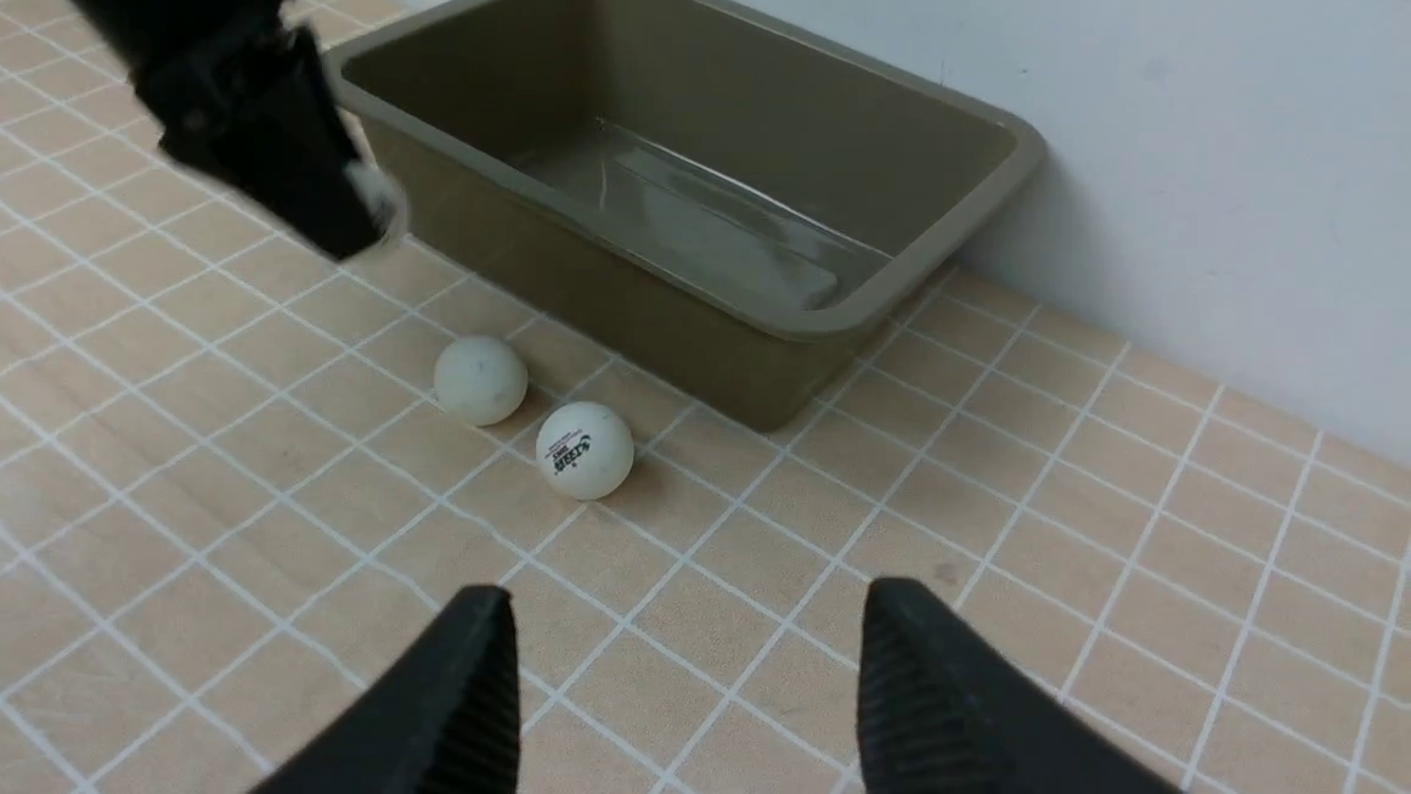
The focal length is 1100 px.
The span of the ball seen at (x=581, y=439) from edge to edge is 4.0 cm.
